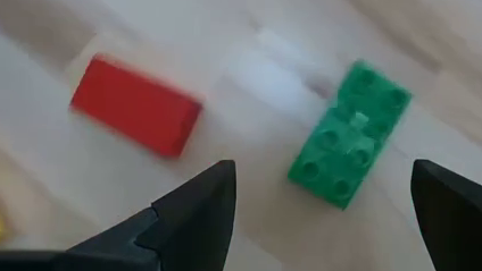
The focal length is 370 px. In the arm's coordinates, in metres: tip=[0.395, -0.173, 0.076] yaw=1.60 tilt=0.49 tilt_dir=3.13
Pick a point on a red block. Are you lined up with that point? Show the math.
Red block: at (125, 99)
Spot straight below the gripper: (309, 171)
Offset right in the picture: about -0.085 m
Offset up in the picture: about 0.032 m
Picture right, in the arm's axes = (cos(yaw), sin(yaw)) = (cos(1.60), sin(1.60)) = (-0.029, 1.000)
Picture up, in the arm's axes = (-sin(yaw), cos(yaw)) = (-1.000, -0.029)
Move = offset right * picture right + offset up * picture up = -0.085 * (-0.029, 1.000) + 0.032 * (-1.000, -0.029) = (-0.030, -0.086) m
Goal = tip + move = (0.395, -0.173) + (-0.030, -0.086) = (0.365, -0.259) m
Length of the move = sqrt((-0.030)^2 + (-0.086)^2) = 0.091 m
Lined up (within 0.02 m)? 0.091 >= 0.02, so no
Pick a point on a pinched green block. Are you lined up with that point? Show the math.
Pinched green block: at (345, 144)
Spot straight below the gripper: (309, 171)
Offset right in the picture: about 0.015 m
Offset up in the picture: about 0.012 m
Picture right, in the arm's axes = (cos(yaw), sin(yaw)) = (cos(1.60), sin(1.60)) = (-0.029, 1.000)
Picture up, in the arm's axes = (-sin(yaw), cos(yaw)) = (-1.000, -0.029)
Move = offset right * picture right + offset up * picture up = 0.015 * (-0.029, 1.000) + 0.012 * (-1.000, -0.029) = (-0.012, 0.015) m
Goal = tip + move = (0.395, -0.173) + (-0.012, 0.015) = (0.383, -0.158) m
Length of the move = sqrt((-0.012)^2 + 0.015^2) = 0.019 m
Lined up (within 0.02 m)? 0.019 < 0.02, so yes
